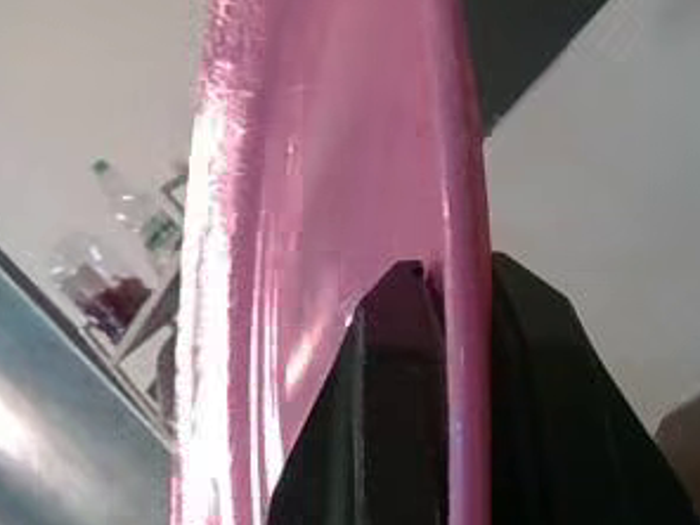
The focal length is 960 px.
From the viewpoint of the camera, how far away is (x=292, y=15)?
182 millimetres

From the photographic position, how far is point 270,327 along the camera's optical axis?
19.3cm

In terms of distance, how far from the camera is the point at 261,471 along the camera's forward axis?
0.629 feet

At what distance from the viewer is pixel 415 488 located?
0.236 ft

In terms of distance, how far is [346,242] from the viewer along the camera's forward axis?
158 millimetres

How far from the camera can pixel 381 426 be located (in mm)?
75

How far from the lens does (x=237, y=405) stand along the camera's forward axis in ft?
0.679

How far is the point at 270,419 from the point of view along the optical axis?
189 mm

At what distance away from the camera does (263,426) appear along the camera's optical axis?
192mm

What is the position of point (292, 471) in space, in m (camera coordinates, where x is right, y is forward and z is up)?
(-0.005, 0.079, -0.016)

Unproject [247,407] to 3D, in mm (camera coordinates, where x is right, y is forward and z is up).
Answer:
(-21, 201, -29)
